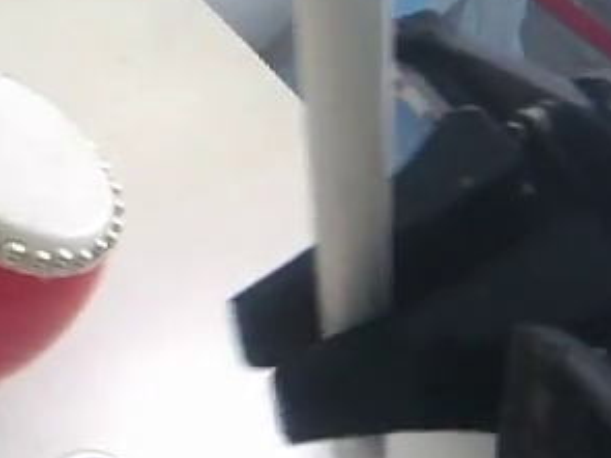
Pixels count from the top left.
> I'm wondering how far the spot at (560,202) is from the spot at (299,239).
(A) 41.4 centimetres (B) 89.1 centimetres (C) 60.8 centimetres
C
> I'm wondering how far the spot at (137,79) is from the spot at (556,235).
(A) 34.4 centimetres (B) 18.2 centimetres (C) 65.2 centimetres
C
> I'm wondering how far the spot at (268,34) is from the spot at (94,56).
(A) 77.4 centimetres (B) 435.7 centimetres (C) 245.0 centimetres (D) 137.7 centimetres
A
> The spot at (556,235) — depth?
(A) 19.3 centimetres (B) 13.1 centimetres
A
